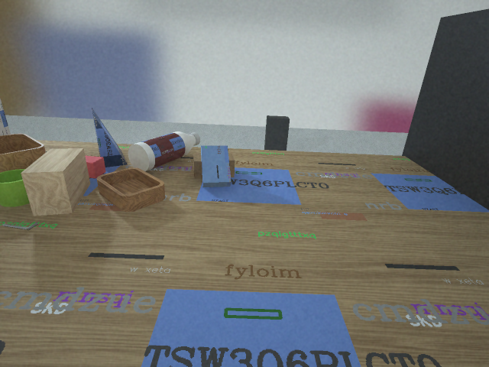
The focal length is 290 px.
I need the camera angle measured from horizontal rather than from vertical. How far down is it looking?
24°
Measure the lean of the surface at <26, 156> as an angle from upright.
0°
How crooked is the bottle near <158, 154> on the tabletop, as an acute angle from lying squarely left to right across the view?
61°
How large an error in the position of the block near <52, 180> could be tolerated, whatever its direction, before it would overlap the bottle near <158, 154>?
3.3 inches
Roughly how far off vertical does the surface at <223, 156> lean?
50°
